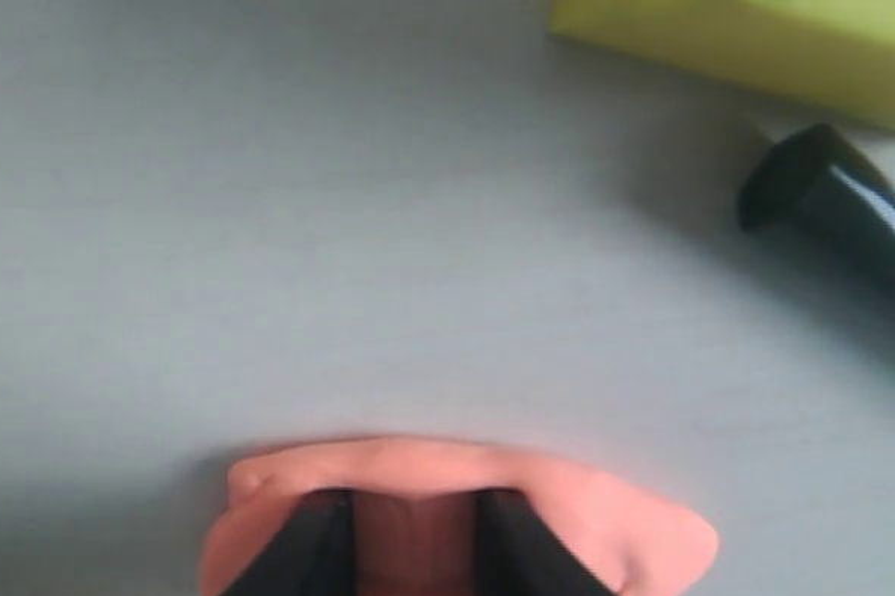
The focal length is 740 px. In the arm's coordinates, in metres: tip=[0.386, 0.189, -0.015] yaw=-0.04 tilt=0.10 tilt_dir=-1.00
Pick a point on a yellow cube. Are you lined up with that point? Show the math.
Yellow cube: pixel (815, 52)
Spot straight below the gripper: (419, 541)
Error right in the picture ≈ 0.042 m
Error up in the picture ≈ 0.076 m
Picture right, in the arm's axes = (cos(yaw), sin(yaw)) = (cos(-0.04), sin(-0.04)) = (0.999, -0.040)
Picture up, in the arm's axes = (-sin(yaw), cos(yaw)) = (0.040, 0.999)
Move = error right × picture right + error up × picture up = 0.042 × (0.999, -0.040) + 0.076 × (0.040, 0.999) = (0.045, 0.074) m
Goal = tip + move = (0.386, 0.189) + (0.045, 0.074) = (0.431, 0.263) m
Distance to move = √(0.045² + 0.074²) = 0.087 m
Lined up (within 0.02 m)? 0.087 ≥ 0.02, so no
